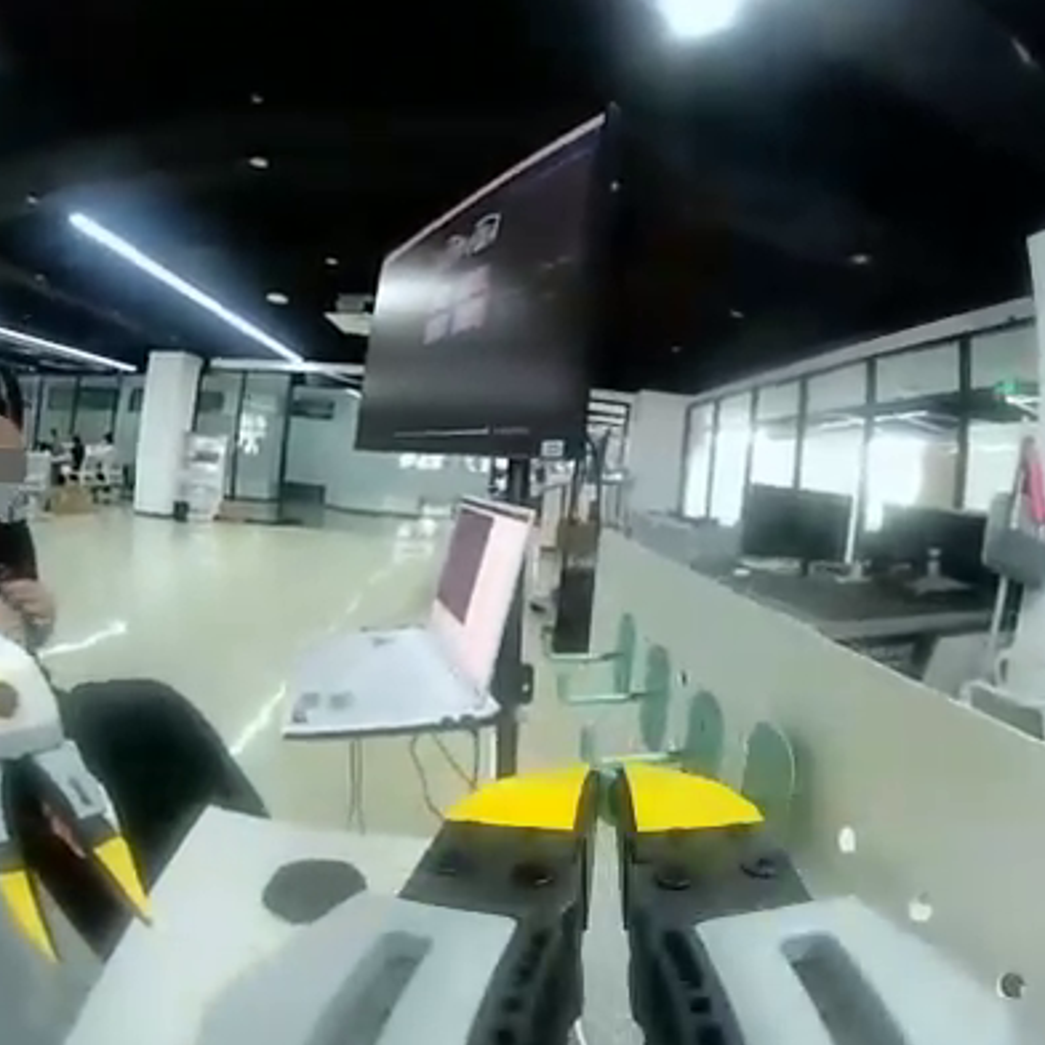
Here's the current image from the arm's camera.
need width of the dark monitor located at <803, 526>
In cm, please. About 33.4cm across.
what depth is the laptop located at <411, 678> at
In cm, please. Its depth is about 70.4cm.
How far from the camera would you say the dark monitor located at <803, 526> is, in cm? About 270.9cm.
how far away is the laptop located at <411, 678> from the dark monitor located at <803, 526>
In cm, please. The distance is about 238.8cm.
